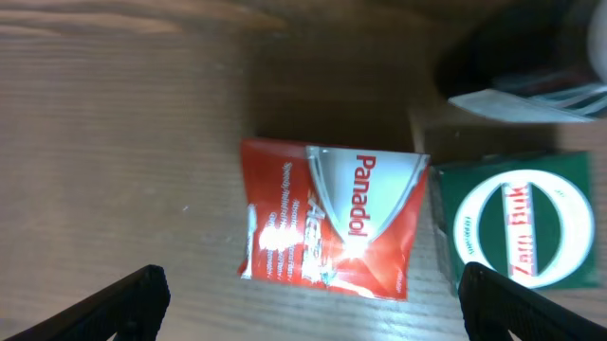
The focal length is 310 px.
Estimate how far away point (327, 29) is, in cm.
15.7
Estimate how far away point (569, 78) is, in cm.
8.1
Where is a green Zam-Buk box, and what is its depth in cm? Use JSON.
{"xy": [515, 217], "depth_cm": 13.6}
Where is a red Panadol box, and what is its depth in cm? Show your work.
Position in the image: (334, 197)
Opposite edges: (248, 211), (415, 227)
Span in pixels = sqrt((415 - 248)^2 + (227 - 211)^2) = 168 px
Real span ≈ 7.7 cm
Depth = focal length * real span / span in pixels = 310 * 7.7 / 168 = 14.2 cm
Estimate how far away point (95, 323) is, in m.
0.070
